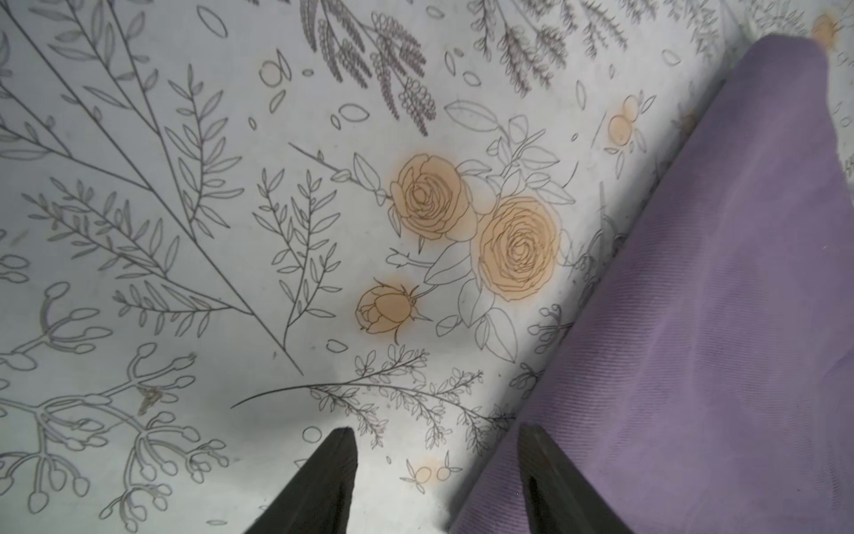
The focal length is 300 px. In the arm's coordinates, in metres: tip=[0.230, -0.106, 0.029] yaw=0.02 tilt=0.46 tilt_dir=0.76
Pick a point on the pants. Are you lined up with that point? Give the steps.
Pants: at (716, 324)
Spot straight below the gripper: (411, 400)
Gap right in the picture: about 0.139 m
Gap up in the picture: about 0.019 m
Picture right, in the arm's axes = (cos(yaw), sin(yaw)) = (cos(0.02), sin(0.02)) = (1.000, 0.020)
Picture up, in the arm's axes = (-sin(yaw), cos(yaw)) = (-0.020, 1.000)
Move = gap right * picture right + gap up * picture up = 0.139 * (1.000, 0.020) + 0.019 * (-0.020, 1.000) = (0.139, 0.022) m
Target = tip + move = (0.230, -0.106) + (0.139, 0.022) = (0.369, -0.084) m
Length of the move = sqrt(0.139^2 + 0.022^2) = 0.141 m
Lined up (within 0.02 m)? 0.141 >= 0.02, so no
